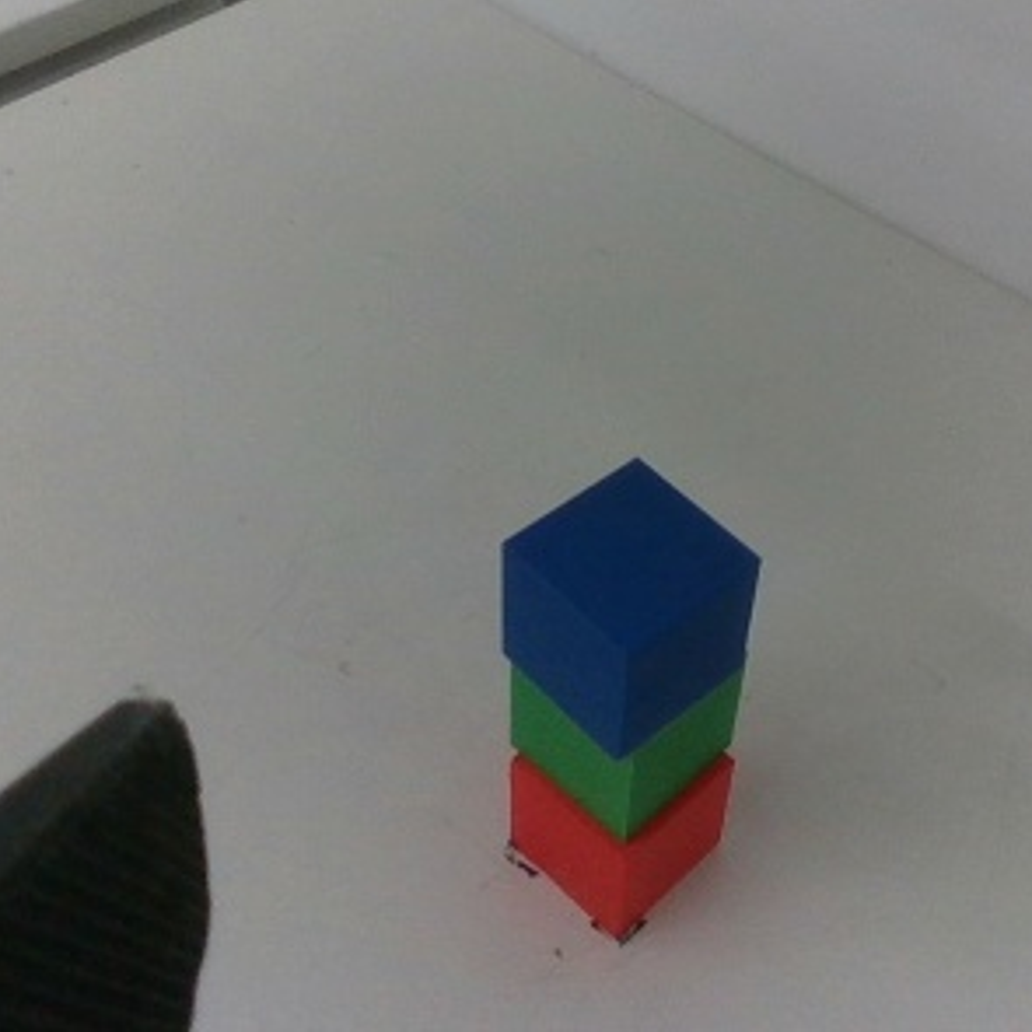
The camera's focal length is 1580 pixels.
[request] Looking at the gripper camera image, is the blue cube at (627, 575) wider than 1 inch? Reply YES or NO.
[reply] YES
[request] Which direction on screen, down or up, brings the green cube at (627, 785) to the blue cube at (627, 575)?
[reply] up
